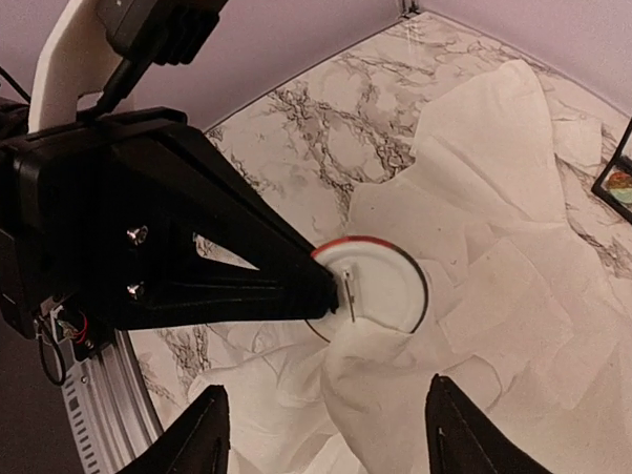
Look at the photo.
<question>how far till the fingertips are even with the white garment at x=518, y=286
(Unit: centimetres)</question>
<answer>16</answer>
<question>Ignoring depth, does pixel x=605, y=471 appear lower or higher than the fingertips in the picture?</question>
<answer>lower</answer>
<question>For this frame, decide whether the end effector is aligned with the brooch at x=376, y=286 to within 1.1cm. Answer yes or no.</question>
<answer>no</answer>
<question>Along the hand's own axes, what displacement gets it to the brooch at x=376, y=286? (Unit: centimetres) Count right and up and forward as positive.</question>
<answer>+2, +2, +3</answer>
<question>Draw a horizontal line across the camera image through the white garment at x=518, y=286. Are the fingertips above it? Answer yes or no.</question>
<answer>no</answer>
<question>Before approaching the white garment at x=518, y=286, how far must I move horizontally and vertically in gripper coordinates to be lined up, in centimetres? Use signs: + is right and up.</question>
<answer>+17, -8</answer>
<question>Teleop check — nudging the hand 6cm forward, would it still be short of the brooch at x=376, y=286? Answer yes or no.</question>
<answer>no</answer>
